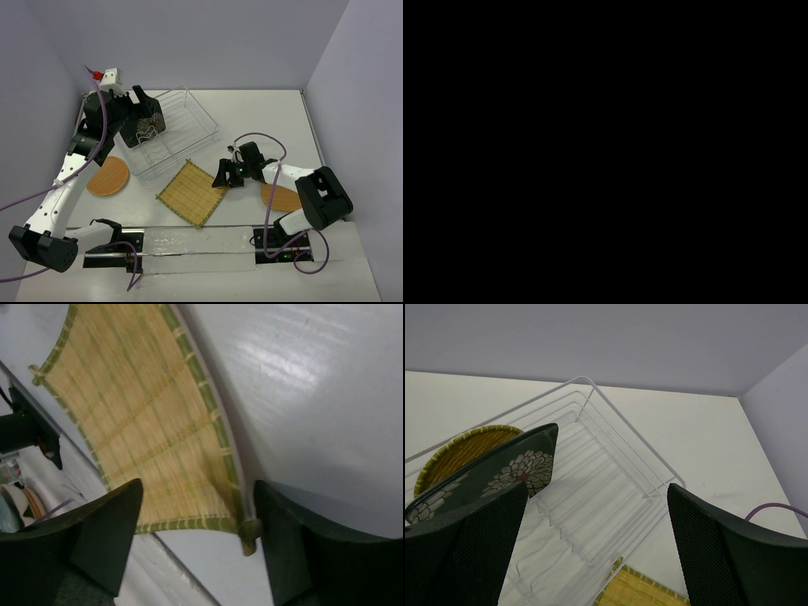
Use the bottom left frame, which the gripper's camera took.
Is the bamboo plate at column 138, row 417 left or right of the gripper, and by how much?
51 mm to the left, roughly.
how far do I still have to push forward to be even with the bamboo plate at column 138, row 417
70 mm or so.
